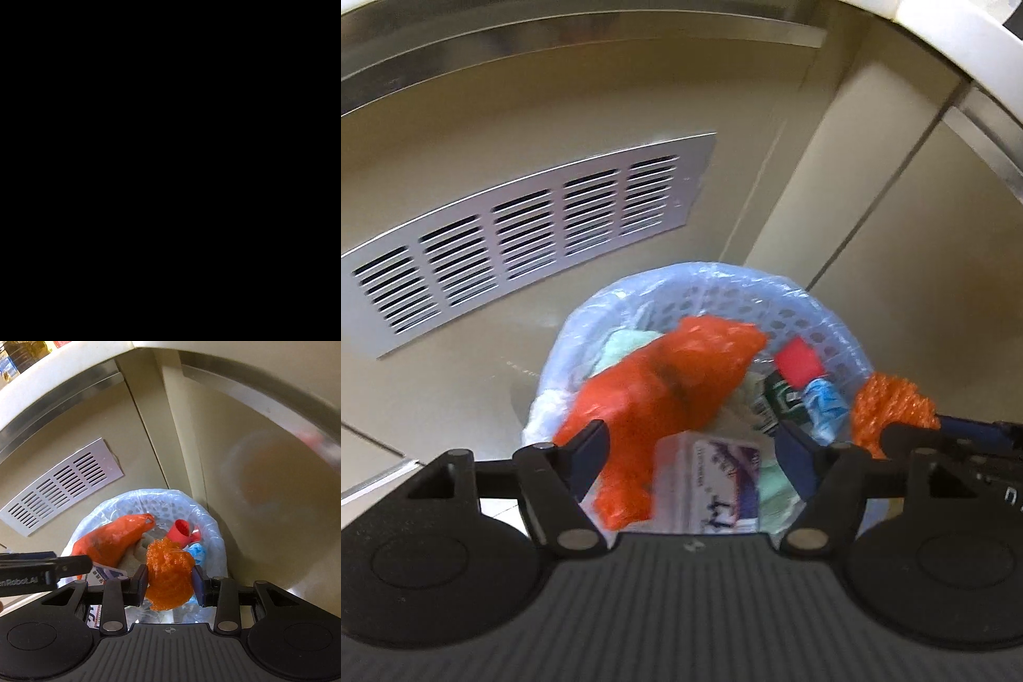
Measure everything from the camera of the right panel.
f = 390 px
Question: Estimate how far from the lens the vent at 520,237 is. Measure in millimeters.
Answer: 188

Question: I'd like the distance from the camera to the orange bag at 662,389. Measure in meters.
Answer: 0.216

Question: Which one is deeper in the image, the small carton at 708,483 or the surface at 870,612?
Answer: small carton at 708,483

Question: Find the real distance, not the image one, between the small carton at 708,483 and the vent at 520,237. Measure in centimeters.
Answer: 16.3

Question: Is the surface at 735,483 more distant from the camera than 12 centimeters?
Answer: Yes.

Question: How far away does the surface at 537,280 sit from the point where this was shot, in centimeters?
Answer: 23.0

